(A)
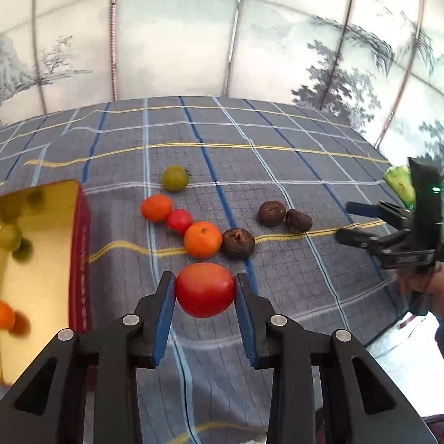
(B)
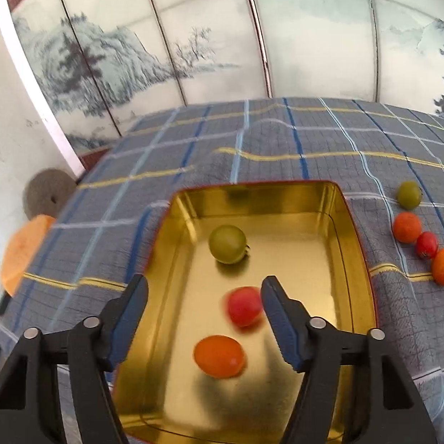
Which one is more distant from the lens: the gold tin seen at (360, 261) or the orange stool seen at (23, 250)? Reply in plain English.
Of the gold tin seen at (360, 261) and the orange stool seen at (23, 250), the one sitting further away is the orange stool.
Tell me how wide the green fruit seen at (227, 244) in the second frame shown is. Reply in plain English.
The breadth of the green fruit seen at (227, 244) in the second frame shown is about 3.7cm.
